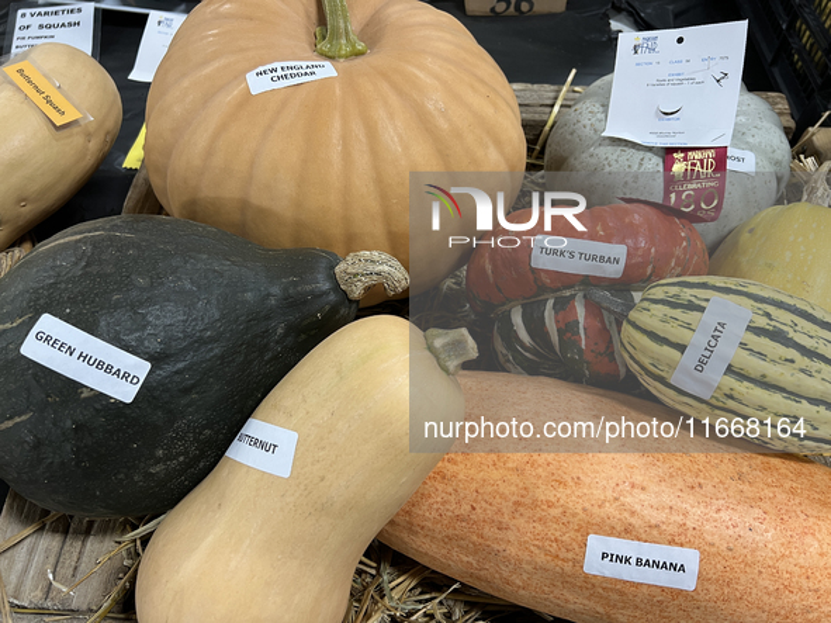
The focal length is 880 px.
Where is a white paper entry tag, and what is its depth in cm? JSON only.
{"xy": [678, 86], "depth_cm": 70.6}
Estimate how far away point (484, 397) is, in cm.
56.9
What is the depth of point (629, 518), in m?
0.520
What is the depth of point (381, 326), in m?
0.514
